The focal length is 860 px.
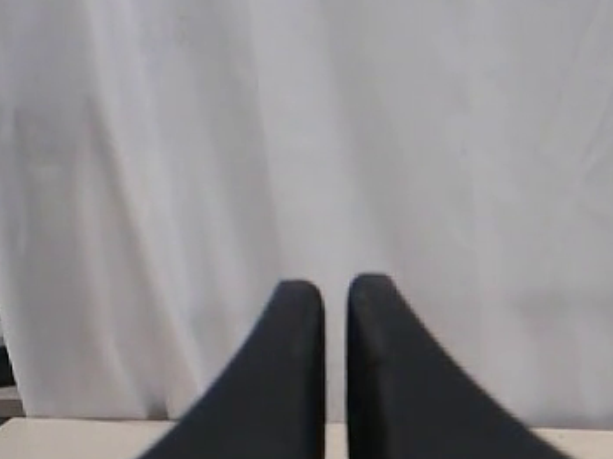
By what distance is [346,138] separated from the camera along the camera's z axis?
792 mm

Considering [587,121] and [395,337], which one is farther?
[587,121]

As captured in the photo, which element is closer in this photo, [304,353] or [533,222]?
[304,353]

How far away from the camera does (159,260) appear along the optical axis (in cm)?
91.1

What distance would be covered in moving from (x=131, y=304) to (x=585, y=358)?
0.47 meters

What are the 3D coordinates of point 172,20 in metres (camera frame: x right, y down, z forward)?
(-0.133, -0.206, 0.832)

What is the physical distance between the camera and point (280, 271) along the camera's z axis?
869 mm

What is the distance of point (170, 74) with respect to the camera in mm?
854

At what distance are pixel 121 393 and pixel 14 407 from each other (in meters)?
0.23

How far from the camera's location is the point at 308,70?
2.581 feet

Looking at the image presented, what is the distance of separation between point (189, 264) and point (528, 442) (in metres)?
0.85

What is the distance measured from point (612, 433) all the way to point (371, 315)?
28.74 inches

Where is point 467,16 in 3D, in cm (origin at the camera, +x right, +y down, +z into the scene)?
(13.5, -17.9, 71.1)

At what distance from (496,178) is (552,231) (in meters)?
0.06

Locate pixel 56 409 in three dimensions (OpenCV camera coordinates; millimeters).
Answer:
(-297, 212, 1053)

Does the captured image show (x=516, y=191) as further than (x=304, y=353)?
Yes

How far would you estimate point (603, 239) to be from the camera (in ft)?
2.38

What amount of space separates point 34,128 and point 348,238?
37.6 cm

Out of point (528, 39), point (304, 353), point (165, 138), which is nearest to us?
point (304, 353)

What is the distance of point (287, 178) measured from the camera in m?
0.83

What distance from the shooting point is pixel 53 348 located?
1024 mm

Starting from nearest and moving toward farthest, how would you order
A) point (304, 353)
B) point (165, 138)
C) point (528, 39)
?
point (304, 353) < point (528, 39) < point (165, 138)

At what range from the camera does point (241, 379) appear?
90mm
